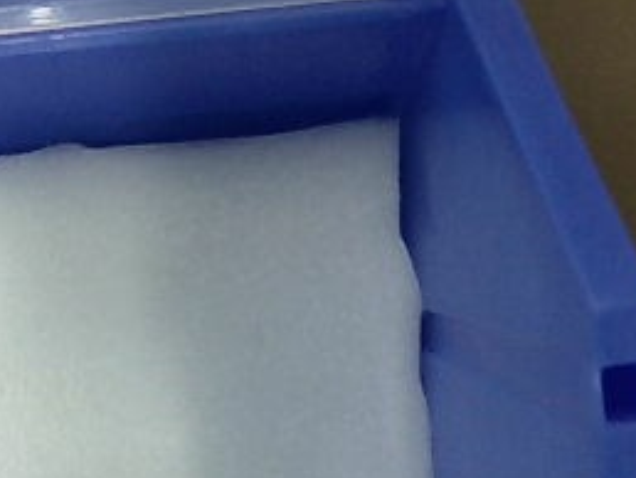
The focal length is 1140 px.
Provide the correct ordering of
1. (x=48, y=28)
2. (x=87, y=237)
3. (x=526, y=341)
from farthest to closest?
(x=87, y=237) > (x=48, y=28) > (x=526, y=341)

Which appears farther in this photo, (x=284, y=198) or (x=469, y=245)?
(x=284, y=198)

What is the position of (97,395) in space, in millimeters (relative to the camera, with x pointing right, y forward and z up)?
(-57, 291, -41)

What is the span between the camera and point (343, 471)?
30.3cm

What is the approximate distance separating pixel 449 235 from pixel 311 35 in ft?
0.18

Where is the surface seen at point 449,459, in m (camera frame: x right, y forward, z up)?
(0.033, 0.290, -0.055)

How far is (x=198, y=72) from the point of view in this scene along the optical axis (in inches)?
10.70

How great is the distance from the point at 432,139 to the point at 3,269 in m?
0.11

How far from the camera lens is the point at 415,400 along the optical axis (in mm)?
305

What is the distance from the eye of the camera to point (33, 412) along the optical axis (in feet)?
0.95

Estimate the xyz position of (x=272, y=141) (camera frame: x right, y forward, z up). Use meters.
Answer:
(-0.012, 0.297, 0.025)

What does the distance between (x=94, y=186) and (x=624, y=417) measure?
5.78 inches

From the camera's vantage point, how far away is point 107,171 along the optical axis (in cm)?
29.0

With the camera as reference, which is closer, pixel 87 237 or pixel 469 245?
pixel 469 245

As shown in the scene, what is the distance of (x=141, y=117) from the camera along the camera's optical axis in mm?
286

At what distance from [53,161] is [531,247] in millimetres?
127

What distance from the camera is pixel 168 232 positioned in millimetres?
293

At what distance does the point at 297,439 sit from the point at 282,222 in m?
0.06

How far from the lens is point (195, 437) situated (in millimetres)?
296

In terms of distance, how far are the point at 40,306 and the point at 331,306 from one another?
0.08 m

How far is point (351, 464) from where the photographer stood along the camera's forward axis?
0.30 m

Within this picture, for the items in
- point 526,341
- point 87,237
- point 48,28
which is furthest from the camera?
point 87,237

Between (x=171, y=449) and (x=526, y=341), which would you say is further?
(x=171, y=449)
